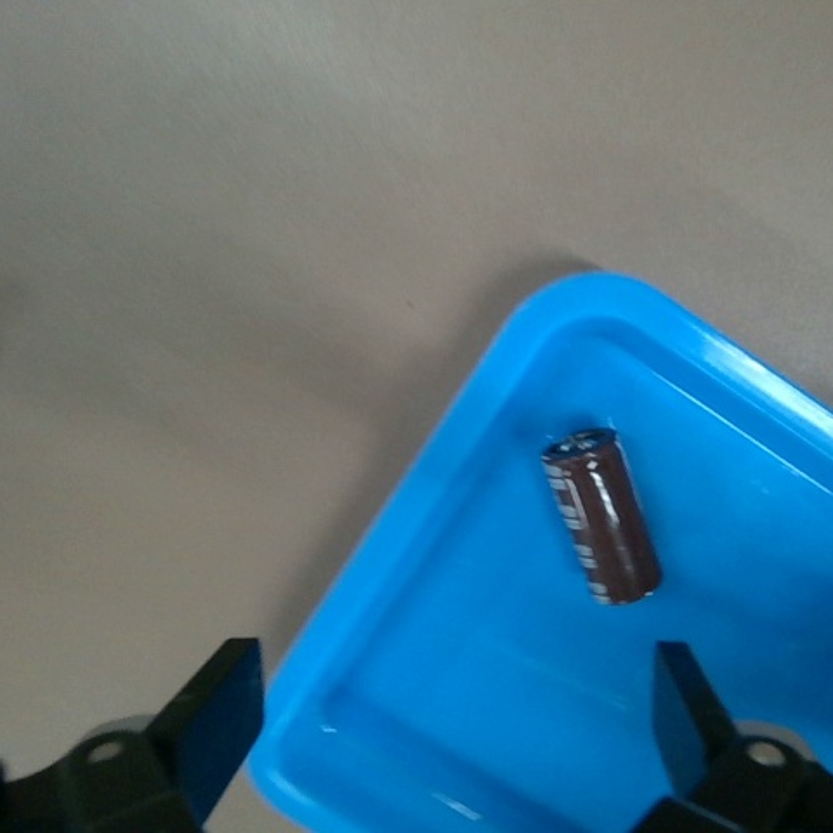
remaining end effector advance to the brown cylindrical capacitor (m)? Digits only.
0.079

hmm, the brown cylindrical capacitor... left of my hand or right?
right

